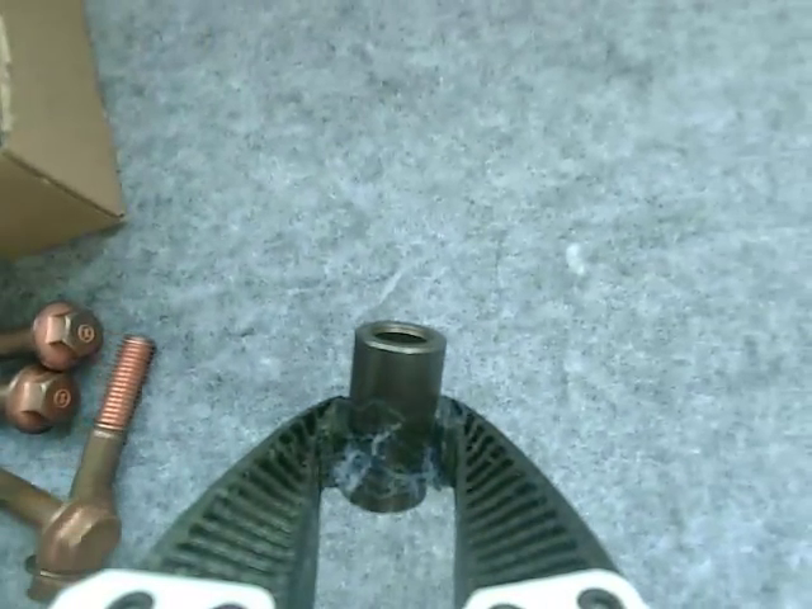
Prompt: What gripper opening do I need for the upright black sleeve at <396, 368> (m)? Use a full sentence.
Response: The true width of the upright black sleeve at <396, 368> is 0.021 m.

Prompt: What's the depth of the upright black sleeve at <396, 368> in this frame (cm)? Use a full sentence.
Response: The estimated depth of the upright black sleeve at <396, 368> from the camera is 10.6 cm.

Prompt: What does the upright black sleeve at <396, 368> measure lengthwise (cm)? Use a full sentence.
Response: The real-world length of the upright black sleeve at <396, 368> comes to approximately 3.7 cm.

